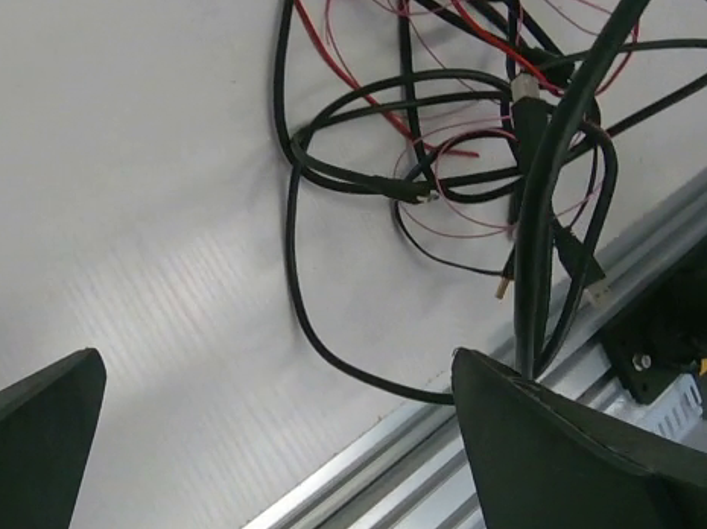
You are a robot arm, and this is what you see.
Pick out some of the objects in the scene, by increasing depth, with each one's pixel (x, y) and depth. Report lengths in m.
1. black cable: [289, 247], 0.353 m
2. black cable: [405, 189], 0.353 m

